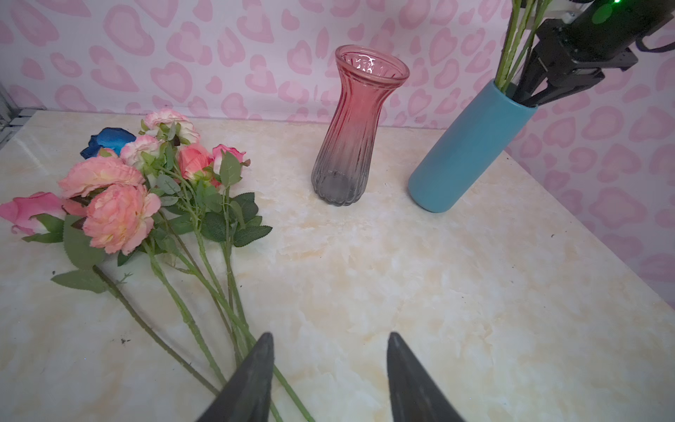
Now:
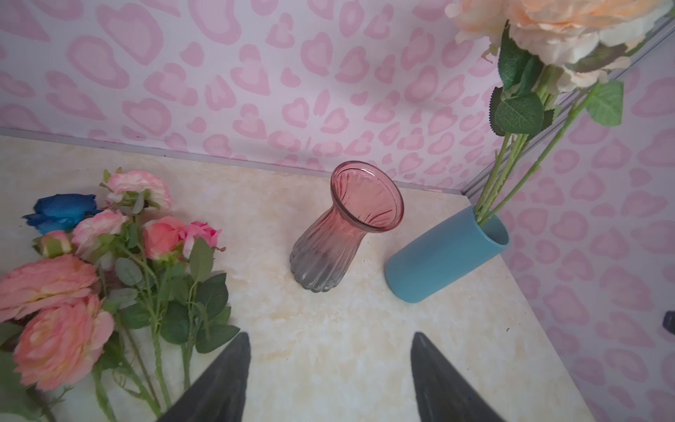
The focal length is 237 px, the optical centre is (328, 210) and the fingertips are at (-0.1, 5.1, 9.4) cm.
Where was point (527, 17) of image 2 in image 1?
out of view
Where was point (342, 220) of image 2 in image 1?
[354, 96]
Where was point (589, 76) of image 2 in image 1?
out of view
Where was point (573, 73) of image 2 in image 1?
out of view
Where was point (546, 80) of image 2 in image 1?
out of view
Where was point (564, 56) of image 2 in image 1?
out of view
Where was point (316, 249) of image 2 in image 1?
[334, 148]
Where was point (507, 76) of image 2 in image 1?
out of view
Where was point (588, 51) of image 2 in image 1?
out of view
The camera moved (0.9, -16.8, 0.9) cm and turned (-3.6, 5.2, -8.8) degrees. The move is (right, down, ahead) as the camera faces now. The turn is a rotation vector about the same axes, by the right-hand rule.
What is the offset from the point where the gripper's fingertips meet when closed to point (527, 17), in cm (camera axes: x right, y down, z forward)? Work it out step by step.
In image 1: out of view, so can't triangulate
Depth ≈ 15.8 cm
Right of the camera ≈ 13.3 cm
Down from the camera ≈ -12.1 cm
Offset = (right, down, depth) − fingertips = (13.3, -12.1, 15.8) − (-0.1, 5.1, 9.4) = (13.4, -17.2, 6.4) cm
Between the fingers? no
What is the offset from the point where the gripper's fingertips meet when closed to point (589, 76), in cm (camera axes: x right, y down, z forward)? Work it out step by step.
In image 1: out of view, so can't triangulate
Depth ≈ 17.4 cm
Right of the camera ≈ 19.2 cm
Down from the camera ≈ -9.2 cm
Offset = (right, down, depth) − fingertips = (19.2, -9.2, 17.4) − (-0.1, 5.1, 9.4) = (19.3, -14.3, 8.0) cm
Between the fingers? no
